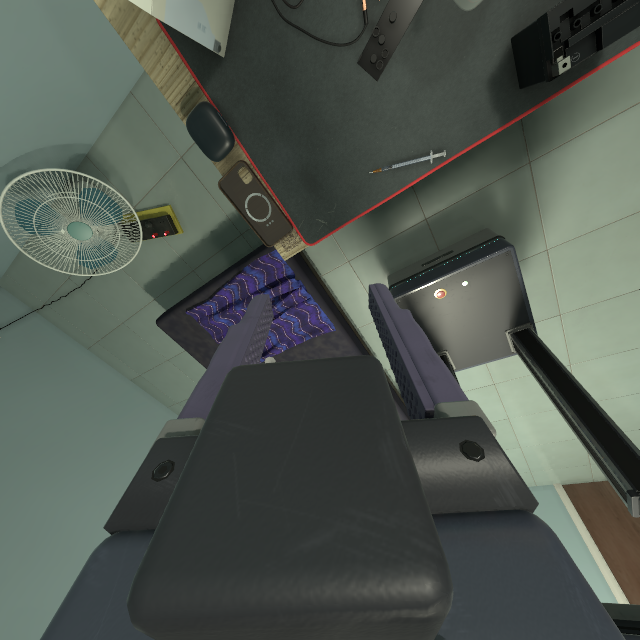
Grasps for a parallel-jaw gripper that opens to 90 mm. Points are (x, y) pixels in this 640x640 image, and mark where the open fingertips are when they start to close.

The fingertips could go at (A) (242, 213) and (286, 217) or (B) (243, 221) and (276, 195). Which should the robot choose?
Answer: B

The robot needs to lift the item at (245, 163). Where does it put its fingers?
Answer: [[242, 220], [274, 192]]

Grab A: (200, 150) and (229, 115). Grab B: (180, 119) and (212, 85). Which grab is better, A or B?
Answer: A

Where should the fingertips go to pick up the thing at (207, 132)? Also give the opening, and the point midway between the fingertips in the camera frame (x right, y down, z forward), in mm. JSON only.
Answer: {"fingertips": [[192, 107], [234, 156]], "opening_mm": 89, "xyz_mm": [-179, -315, 429]}

